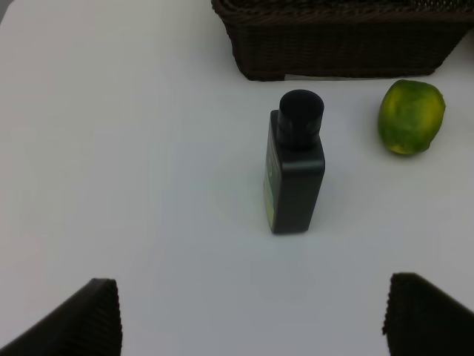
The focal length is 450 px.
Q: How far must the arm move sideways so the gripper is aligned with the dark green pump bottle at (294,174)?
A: 3.8 cm to the right
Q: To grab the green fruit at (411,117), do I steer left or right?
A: right
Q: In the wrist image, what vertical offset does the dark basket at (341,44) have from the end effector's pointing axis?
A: 2.0 cm up
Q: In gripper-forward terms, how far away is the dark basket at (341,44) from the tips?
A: 39.7 cm
